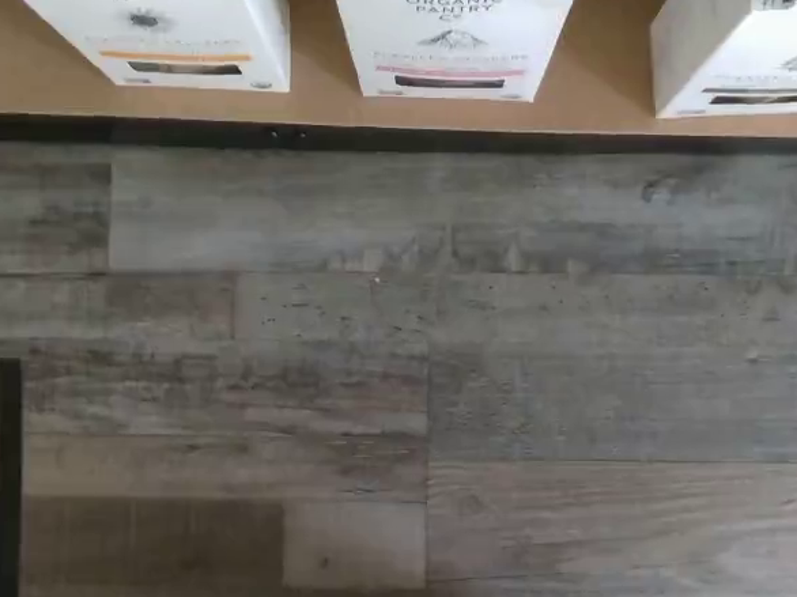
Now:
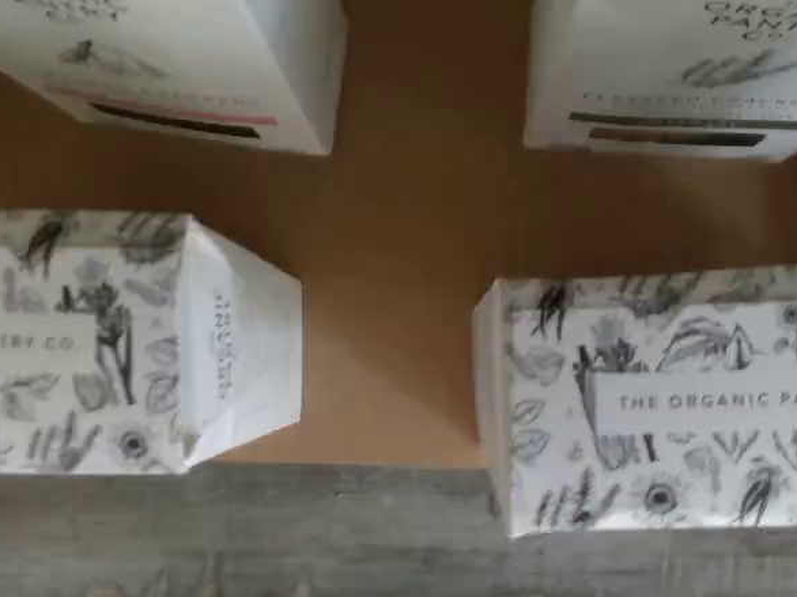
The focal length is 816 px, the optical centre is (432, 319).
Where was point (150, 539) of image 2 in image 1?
[406, 216]
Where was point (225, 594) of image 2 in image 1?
[459, 253]
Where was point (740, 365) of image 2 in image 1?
out of view
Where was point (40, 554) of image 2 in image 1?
[330, 225]
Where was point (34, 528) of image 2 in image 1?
[326, 208]
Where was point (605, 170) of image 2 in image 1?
out of view
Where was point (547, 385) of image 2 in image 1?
out of view
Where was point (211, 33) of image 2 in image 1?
out of view
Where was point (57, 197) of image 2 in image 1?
out of view
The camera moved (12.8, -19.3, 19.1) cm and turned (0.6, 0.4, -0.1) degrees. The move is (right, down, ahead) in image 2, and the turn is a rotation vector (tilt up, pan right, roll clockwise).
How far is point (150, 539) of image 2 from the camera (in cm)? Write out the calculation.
In image 1: (406, 216)
Lens distortion: small
With the camera's turn undone = (406, 216) rotated by (-0.6, -0.4, 0.1) degrees = (401, 225)
Disparity in y = 225 - 539 = -314 px
Pixels from centre = 225 - 319 = -94 px
Depth = (focal length · move down - pixels from centre · move ahead) / disparity = (816 · (-19.3) - (-94) · 19.1) / (-314) = (-15748.8 - (-1795.4)) / (-314) = -13953.4 / (-314) = 44.4 cm
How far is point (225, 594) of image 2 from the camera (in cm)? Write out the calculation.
In image 1: (459, 253)
Lens distortion: small
With the camera's turn undone = (459, 253) rotated by (-0.6, -0.4, 0.1) degrees = (453, 262)
Disparity in y = 262 - 594 = -332 px
Pixels from centre = 262 - 319 = -57 px
Depth = (focal length · move down - pixels from centre · move ahead) / disparity = (816 · (-19.3) - (-57) · 19.1) / (-332) = (-15748.8 - (-1088.7)) / (-332) = -14660.1 / (-332) = 44.2 cm
